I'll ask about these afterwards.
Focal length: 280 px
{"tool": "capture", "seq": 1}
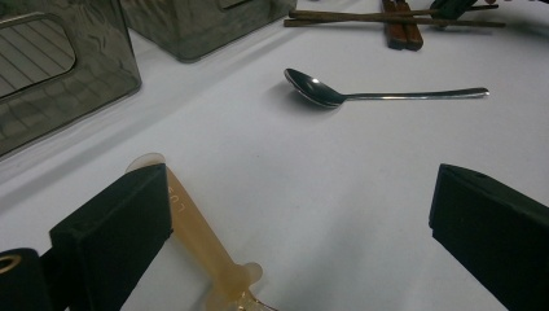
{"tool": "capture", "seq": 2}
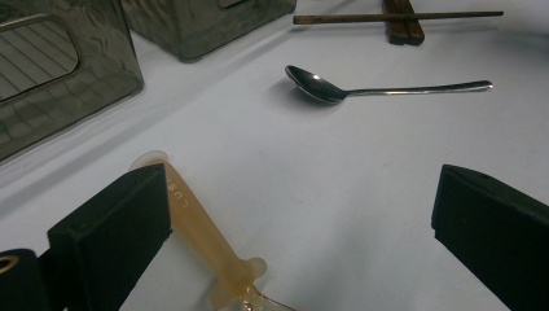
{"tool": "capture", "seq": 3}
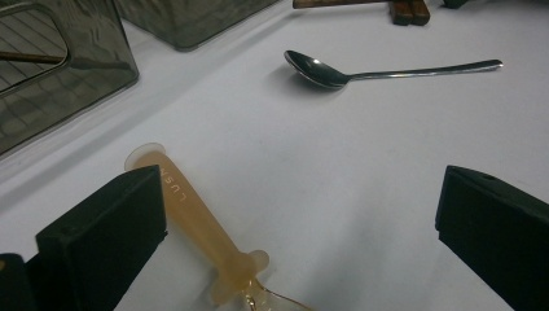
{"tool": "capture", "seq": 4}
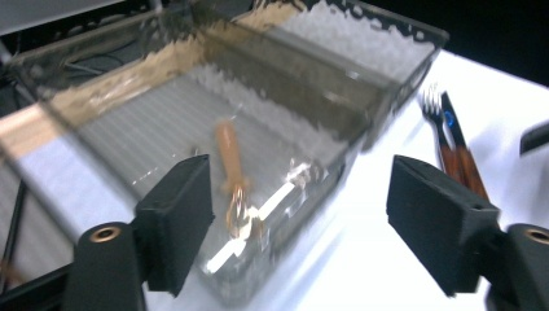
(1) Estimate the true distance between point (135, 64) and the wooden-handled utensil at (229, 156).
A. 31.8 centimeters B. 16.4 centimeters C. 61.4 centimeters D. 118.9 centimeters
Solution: B. 16.4 centimeters
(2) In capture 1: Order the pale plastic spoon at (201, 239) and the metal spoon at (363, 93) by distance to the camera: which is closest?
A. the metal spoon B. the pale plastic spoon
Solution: B. the pale plastic spoon
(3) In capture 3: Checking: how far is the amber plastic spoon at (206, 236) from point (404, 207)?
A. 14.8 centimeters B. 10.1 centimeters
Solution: B. 10.1 centimeters
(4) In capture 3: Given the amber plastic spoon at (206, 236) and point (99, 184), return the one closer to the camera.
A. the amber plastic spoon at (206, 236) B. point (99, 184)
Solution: A. the amber plastic spoon at (206, 236)
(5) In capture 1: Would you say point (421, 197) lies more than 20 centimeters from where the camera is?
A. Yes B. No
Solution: B. No
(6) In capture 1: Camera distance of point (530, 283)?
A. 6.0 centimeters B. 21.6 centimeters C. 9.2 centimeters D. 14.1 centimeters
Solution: A. 6.0 centimeters
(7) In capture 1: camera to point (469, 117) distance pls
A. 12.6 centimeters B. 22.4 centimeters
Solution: B. 22.4 centimeters
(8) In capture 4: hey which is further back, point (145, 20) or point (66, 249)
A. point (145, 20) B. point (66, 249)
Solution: A. point (145, 20)
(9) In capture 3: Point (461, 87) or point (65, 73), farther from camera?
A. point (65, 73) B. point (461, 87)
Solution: B. point (461, 87)
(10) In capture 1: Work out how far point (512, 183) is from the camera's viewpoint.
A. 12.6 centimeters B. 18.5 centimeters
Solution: B. 18.5 centimeters
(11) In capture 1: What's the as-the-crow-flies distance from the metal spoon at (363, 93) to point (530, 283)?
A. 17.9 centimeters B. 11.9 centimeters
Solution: A. 17.9 centimeters
